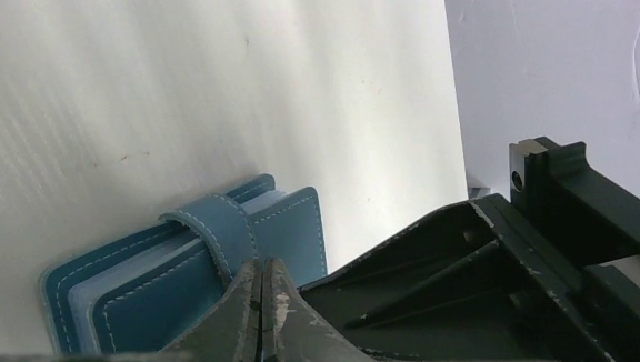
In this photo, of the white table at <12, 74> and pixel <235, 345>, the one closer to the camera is pixel <235, 345>.
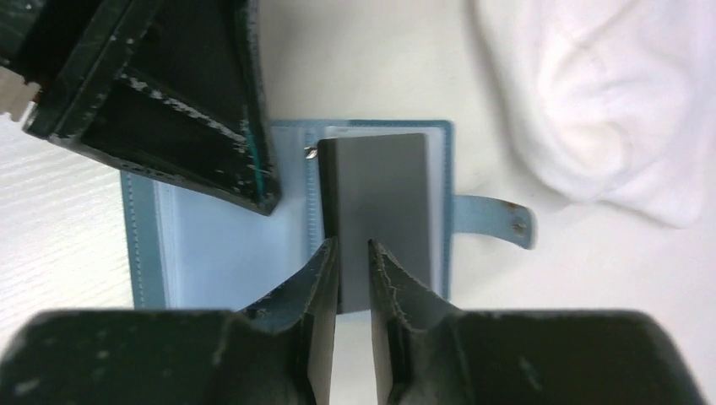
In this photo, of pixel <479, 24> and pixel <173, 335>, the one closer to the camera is pixel <173, 335>.
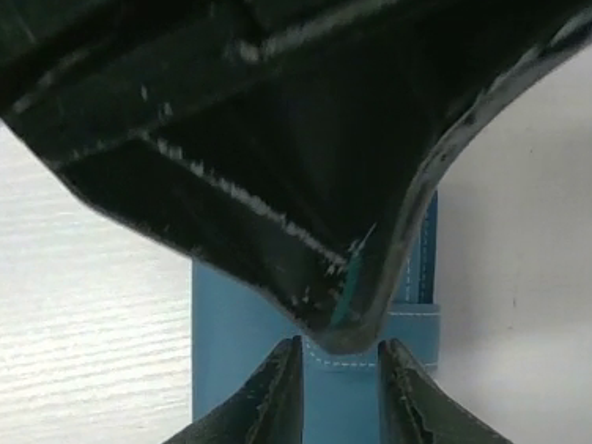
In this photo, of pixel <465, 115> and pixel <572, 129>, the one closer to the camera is pixel <465, 115>.
